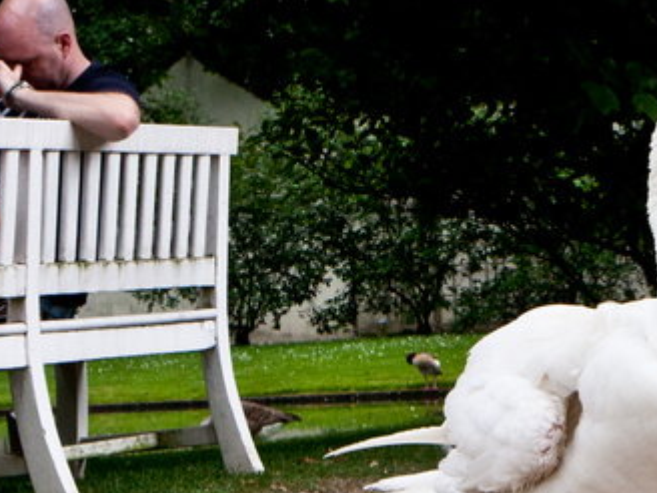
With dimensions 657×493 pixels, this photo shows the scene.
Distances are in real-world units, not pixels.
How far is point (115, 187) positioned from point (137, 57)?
17901mm

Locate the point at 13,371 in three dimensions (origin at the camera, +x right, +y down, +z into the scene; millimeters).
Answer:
(-1008, 409, 7360)

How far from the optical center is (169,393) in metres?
17.7

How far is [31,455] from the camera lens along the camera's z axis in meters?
7.68

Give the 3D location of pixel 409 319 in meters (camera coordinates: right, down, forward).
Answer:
(1.06, 0.95, 28.88)

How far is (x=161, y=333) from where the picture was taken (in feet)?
26.3

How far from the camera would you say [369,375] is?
62.9 feet

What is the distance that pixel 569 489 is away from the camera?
3.64 metres

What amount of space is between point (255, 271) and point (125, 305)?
4.06 m

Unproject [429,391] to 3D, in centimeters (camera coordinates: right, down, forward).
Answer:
(73, 106, 1605)

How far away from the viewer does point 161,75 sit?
2310 centimetres

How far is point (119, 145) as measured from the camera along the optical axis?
25.5 ft

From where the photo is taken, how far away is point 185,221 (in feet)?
26.7

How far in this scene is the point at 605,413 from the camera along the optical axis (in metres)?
3.55
